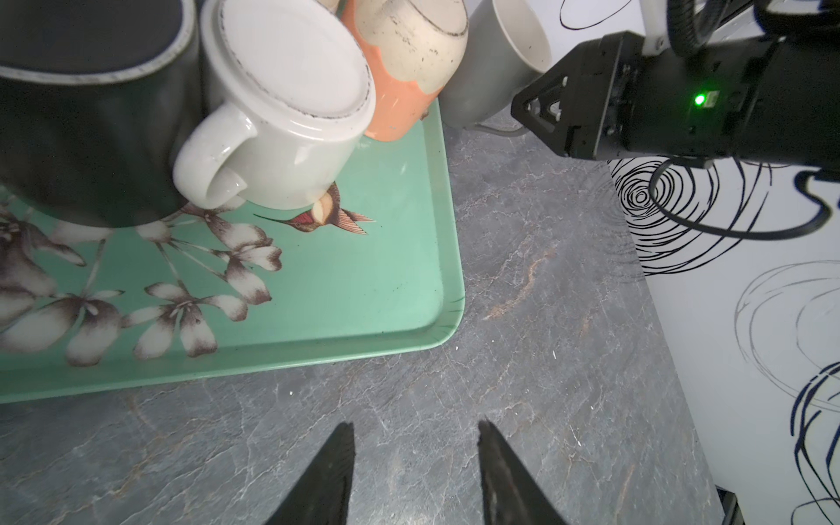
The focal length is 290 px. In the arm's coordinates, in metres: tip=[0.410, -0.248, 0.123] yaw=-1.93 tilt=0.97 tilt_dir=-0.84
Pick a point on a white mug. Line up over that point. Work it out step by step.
White mug: pixel (291, 104)
Where the gripper would land: (315, 406)
Gap right in the picture ≈ -0.050 m
Gap up in the picture ≈ 0.124 m
Picture right, in the arm's axes = (cos(yaw), sin(yaw)) = (cos(-1.93), sin(-1.93)) = (-0.352, -0.936)
Picture up, in the arm's axes = (-sin(yaw), cos(yaw)) = (0.936, -0.352)
Move = gap right × picture right + gap up × picture up = -0.050 × (-0.352, -0.936) + 0.124 × (0.936, -0.352) = (0.134, 0.003) m
New position = tip + move = (0.410, -0.248) + (0.134, 0.003) = (0.544, -0.245) m
Distance to move = √(0.134² + 0.003²) = 0.134 m
Already lined up (within 0.02 m)? 0.134 ≥ 0.02, so no
